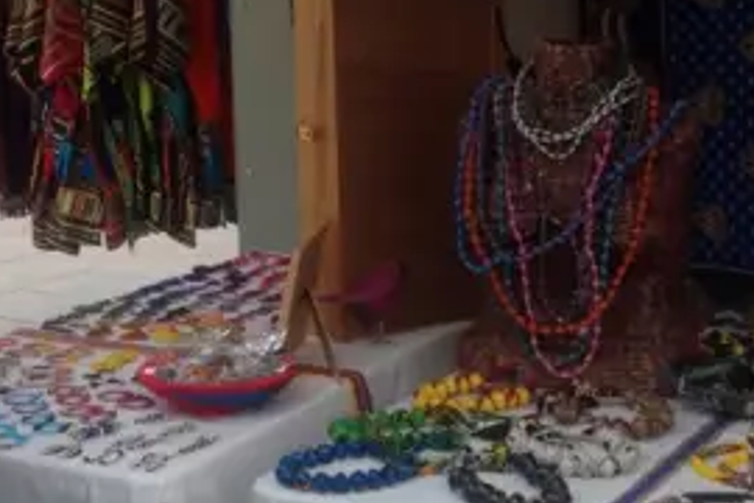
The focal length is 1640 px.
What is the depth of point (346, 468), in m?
1.86
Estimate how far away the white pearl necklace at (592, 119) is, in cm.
208.4
